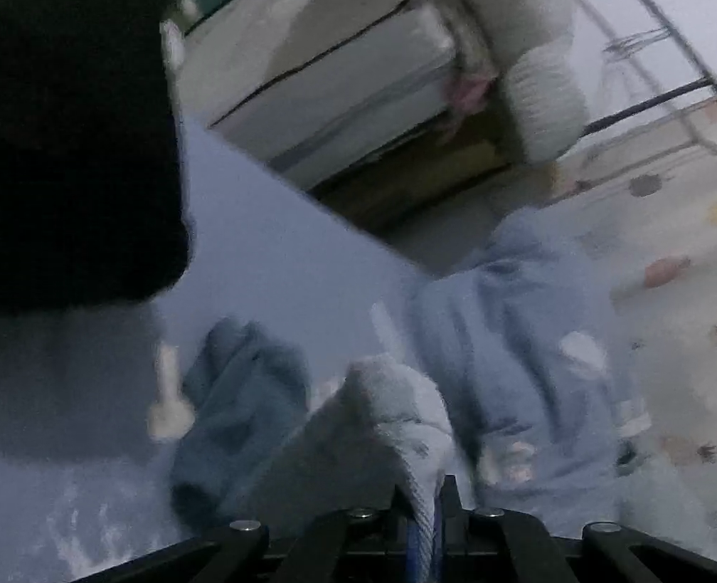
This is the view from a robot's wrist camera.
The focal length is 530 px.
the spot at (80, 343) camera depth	0.271 metres
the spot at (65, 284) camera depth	0.221 metres
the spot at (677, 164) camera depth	1.190 metres
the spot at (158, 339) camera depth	0.332 metres
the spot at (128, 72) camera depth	0.272 metres
